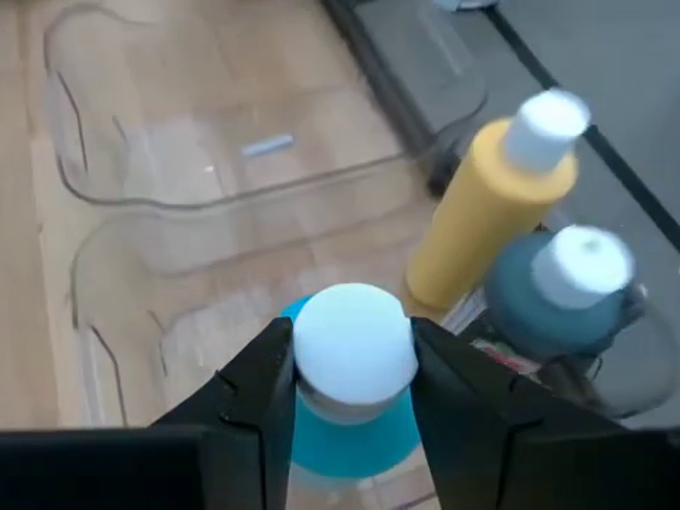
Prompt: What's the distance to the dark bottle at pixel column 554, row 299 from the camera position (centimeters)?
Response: 17.4cm

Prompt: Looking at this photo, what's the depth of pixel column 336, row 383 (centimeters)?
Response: 8.7cm

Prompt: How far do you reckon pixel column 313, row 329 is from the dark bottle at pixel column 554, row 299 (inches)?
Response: 4.6in

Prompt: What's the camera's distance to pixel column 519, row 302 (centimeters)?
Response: 17.9cm

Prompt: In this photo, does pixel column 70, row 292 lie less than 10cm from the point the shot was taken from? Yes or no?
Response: no

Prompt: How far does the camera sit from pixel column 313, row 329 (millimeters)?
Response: 93mm

